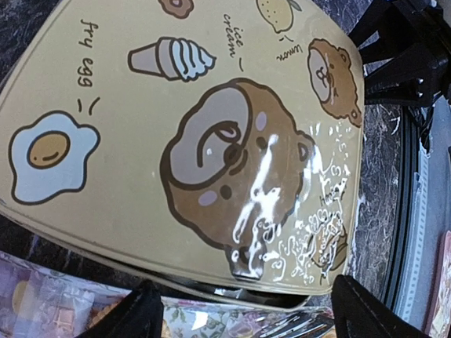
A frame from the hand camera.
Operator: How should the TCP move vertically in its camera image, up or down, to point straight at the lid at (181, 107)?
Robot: up
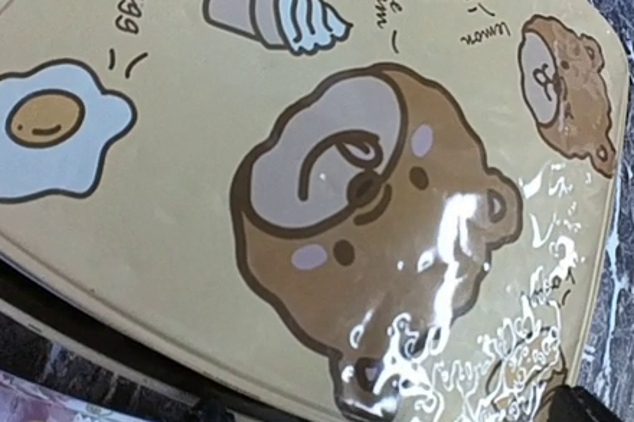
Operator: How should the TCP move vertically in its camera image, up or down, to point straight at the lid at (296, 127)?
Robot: up
